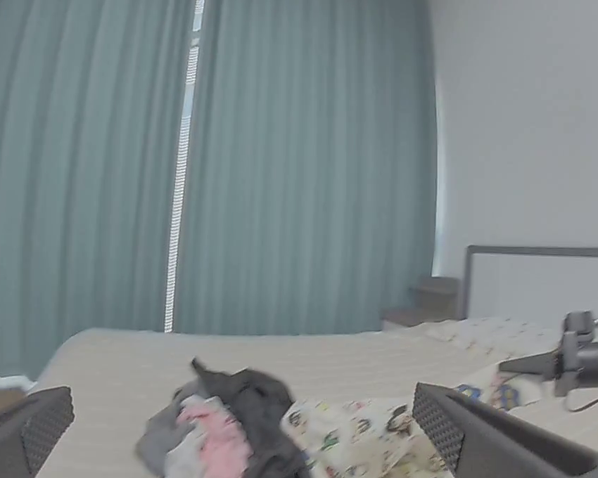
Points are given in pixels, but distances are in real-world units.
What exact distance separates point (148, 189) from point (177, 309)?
2.047 ft

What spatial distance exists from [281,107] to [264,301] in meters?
1.070

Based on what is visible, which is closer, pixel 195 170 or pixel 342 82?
pixel 195 170

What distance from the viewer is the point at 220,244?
6.019ft

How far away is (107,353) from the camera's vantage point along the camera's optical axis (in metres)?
1.122

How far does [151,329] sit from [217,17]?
5.684ft

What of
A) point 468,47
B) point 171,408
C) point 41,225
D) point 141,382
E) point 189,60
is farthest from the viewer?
point 468,47

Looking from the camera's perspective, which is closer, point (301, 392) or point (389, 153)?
point (301, 392)

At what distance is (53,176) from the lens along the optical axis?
1.515 metres

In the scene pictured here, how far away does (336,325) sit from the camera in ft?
6.883

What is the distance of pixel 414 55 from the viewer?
229.7cm

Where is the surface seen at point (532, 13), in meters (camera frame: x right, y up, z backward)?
(1.286, 1.151, -1.583)

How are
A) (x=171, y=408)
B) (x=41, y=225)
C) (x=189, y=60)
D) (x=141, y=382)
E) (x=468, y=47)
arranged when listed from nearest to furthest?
(x=171, y=408) < (x=141, y=382) < (x=41, y=225) < (x=189, y=60) < (x=468, y=47)

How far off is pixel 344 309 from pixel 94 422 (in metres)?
1.599

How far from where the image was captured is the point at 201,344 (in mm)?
1401

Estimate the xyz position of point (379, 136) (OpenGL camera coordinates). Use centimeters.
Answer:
(50.3, 62.0, -219.0)

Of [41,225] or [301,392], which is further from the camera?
[41,225]

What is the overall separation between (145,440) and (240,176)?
4.794 ft

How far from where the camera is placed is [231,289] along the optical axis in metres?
1.858

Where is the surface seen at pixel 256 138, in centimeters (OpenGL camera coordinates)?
(-22.2, 54.1, -189.7)

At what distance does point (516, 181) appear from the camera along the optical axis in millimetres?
1778

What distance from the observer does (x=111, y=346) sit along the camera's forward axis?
1.195 metres

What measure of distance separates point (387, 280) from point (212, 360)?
4.381ft
